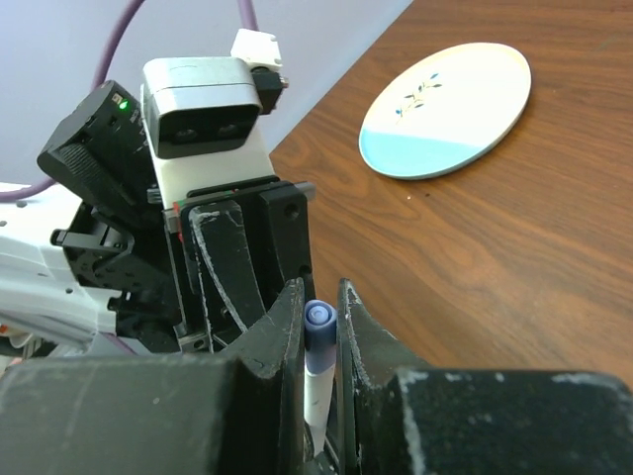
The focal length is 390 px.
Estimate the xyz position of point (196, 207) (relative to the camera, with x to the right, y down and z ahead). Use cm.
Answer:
(-5.8, -1.6, 17.5)

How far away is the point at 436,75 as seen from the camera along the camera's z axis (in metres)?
0.502

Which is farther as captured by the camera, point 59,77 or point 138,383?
point 59,77

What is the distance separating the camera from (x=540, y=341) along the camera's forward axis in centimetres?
29.0

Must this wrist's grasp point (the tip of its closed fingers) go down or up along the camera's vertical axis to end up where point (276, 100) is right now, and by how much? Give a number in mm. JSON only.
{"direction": "up", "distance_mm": 82}

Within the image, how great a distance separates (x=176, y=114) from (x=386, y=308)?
0.943 feet

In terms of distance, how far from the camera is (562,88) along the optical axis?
391mm

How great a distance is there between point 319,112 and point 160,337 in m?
0.432

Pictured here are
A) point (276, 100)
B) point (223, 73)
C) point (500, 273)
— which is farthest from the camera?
point (500, 273)

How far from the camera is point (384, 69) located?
0.595 metres

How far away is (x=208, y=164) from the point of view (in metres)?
0.185

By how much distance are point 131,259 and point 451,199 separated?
30.2 centimetres

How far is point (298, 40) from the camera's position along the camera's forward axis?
633 millimetres

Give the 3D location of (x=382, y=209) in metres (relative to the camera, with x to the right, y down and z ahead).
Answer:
(0.067, -0.040, 0.450)

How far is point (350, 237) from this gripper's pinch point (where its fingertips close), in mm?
310

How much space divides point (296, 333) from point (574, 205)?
32.3 centimetres

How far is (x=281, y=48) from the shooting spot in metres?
0.627

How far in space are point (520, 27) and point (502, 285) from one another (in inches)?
13.57

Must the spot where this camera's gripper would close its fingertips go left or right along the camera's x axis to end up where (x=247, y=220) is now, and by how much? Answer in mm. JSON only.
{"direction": "left", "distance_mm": 36}

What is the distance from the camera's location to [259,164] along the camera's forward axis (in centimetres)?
19.9

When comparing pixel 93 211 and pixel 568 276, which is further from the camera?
pixel 568 276

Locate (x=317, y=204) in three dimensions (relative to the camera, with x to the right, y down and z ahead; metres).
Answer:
(-0.009, -0.053, 0.522)

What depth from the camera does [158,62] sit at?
0.473 feet

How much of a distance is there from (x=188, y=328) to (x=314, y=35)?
0.579 meters

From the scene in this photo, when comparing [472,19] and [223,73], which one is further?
[472,19]

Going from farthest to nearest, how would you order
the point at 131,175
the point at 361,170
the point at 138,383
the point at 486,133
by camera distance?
the point at 361,170 → the point at 486,133 → the point at 131,175 → the point at 138,383

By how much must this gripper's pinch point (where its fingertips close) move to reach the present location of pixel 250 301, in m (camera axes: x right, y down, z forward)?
(-0.033, 0.009, 0.032)
